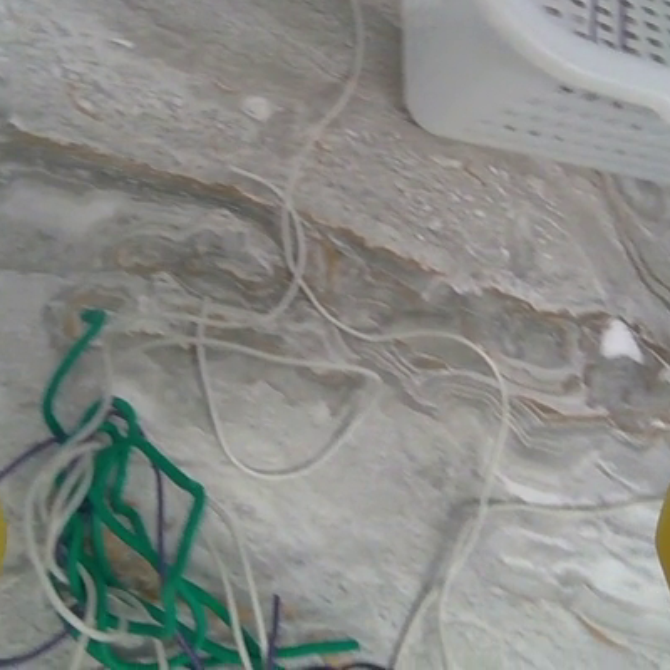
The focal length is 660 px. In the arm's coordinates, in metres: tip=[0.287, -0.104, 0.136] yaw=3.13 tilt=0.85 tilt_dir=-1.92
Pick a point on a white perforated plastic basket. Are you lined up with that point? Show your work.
White perforated plastic basket: pixel (515, 84)
Spot straight below the gripper: (189, 507)
Offset right in the picture: about 0.079 m
Offset up in the picture: about 0.121 m
Picture right, in the arm's axes = (cos(yaw), sin(yaw)) = (cos(3.13), sin(3.13)) = (-1.000, 0.012)
Picture up, in the arm's axes = (-sin(yaw), cos(yaw)) = (-0.012, -1.000)
Move = offset right * picture right + offset up * picture up = 0.079 * (-1.000, 0.012) + 0.121 * (-0.012, -1.000) = (-0.080, -0.120) m
Target = tip + move = (0.287, -0.104) + (-0.080, -0.120) = (0.207, -0.224) m
Distance to move = sqrt((-0.080)^2 + (-0.120)^2) = 0.144 m
Lined up (within 0.02 m)? 0.144 >= 0.02, so no
